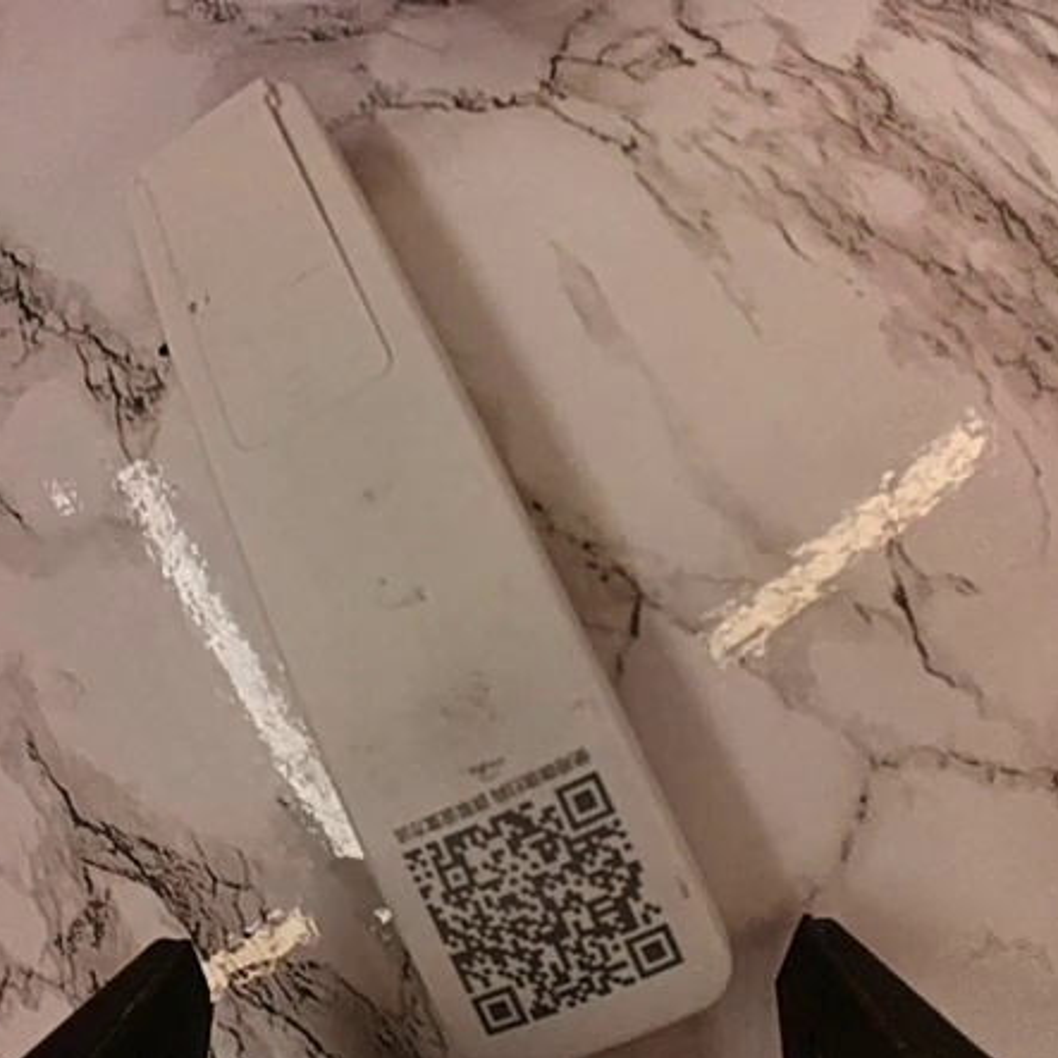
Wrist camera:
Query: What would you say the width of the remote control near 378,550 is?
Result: I'd put it at 3.5 centimetres.
